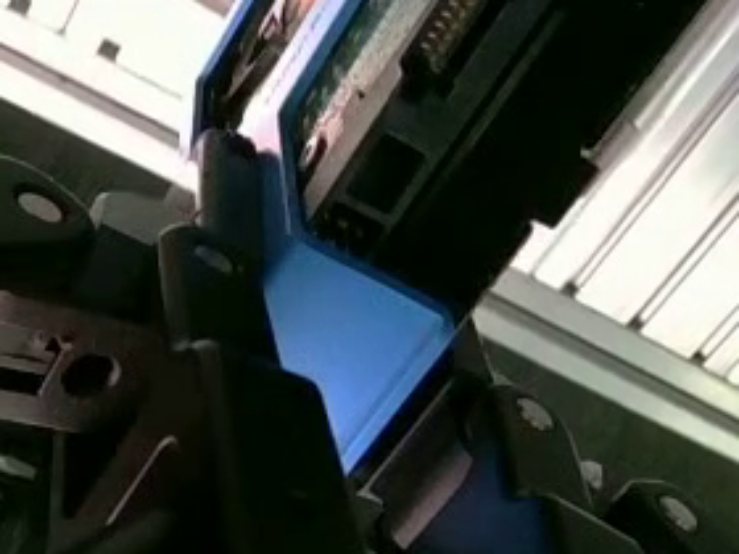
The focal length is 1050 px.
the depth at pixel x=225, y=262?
118 mm.

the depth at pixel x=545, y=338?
518 mm.

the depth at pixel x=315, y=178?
142 mm.

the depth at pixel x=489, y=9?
125 mm.

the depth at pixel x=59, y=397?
106 mm.

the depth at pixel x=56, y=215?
108 mm.

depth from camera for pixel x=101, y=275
112 mm.

